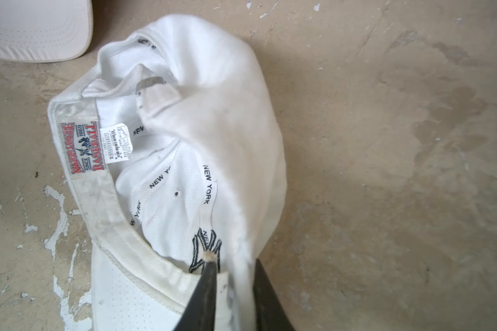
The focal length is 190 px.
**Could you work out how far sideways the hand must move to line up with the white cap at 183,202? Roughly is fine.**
Left: 42 mm

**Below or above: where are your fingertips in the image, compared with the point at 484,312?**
Above

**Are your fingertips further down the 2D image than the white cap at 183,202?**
Yes

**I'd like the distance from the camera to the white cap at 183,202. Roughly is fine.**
160 mm

